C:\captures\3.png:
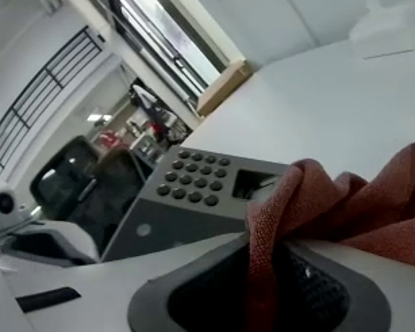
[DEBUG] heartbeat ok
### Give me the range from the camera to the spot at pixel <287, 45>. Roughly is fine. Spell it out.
fifty-seven centimetres

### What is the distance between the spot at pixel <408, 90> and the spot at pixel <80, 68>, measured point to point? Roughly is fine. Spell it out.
five hundred fifty-one centimetres

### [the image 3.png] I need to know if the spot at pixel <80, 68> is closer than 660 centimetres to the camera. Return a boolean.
true

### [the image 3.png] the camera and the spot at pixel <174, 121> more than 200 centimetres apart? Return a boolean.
true

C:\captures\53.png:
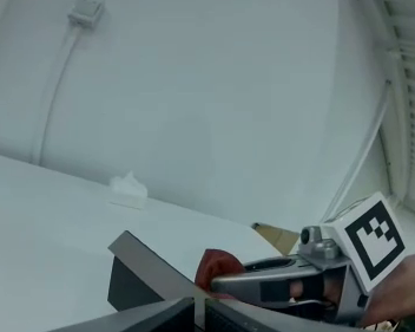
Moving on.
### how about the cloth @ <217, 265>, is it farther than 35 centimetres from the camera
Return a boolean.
false

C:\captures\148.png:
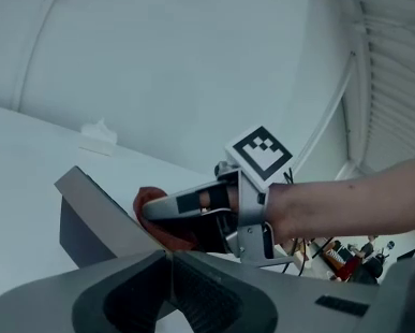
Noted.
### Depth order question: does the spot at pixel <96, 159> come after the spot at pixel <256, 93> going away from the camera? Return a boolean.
false

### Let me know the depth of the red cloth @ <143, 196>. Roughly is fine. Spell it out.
twenty centimetres

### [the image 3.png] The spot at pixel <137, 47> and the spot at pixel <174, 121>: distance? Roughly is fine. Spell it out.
one hundred fifty-six centimetres

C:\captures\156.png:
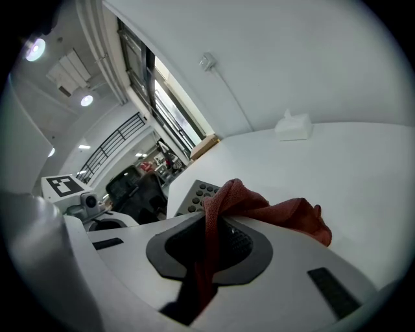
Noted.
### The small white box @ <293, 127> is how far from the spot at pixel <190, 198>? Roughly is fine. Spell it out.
thirty-one centimetres

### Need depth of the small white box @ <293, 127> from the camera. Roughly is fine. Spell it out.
twenty-two centimetres

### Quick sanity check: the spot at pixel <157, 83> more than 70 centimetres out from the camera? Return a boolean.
true

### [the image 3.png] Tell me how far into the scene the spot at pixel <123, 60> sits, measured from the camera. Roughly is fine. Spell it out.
three hundred sixty-seven centimetres

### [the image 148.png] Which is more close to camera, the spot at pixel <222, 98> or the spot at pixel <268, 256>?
the spot at pixel <268, 256>

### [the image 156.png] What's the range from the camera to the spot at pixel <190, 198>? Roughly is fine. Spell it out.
thirteen centimetres

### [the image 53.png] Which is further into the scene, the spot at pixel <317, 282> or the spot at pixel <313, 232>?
the spot at pixel <313, 232>

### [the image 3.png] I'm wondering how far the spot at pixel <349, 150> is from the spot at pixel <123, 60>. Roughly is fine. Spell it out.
four hundred forty centimetres

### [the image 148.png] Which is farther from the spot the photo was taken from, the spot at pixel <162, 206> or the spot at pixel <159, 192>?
the spot at pixel <159, 192>

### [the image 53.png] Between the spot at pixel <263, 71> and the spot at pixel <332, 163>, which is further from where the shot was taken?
the spot at pixel <332, 163>

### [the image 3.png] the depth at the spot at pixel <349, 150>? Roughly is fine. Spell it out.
seventeen centimetres

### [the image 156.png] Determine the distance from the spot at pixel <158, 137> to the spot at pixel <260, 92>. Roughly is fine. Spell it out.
four hundred sixty-two centimetres

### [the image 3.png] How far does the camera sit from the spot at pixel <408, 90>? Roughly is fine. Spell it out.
fourteen centimetres

